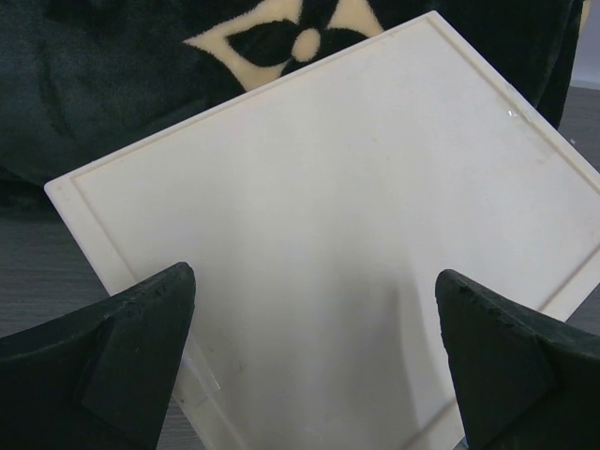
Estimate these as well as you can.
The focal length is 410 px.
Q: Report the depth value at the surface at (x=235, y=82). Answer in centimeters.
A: 29.0 cm
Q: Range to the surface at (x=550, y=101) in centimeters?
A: 34.0 cm
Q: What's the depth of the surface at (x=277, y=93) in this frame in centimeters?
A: 20.1 cm
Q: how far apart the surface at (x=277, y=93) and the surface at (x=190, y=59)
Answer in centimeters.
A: 11.1 cm
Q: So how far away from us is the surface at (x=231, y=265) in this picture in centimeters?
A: 16.1 cm
